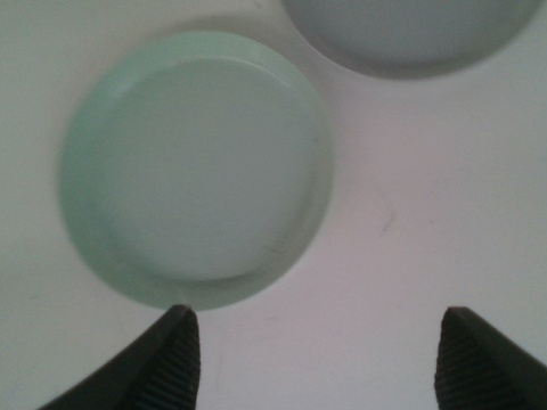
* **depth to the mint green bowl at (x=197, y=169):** 36 centimetres
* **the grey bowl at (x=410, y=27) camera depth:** 35 centimetres
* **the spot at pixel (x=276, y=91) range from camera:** 35 centimetres
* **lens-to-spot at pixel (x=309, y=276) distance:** 34 centimetres
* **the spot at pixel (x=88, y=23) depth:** 38 centimetres
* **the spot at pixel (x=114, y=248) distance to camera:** 36 centimetres
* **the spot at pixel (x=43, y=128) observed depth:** 38 centimetres
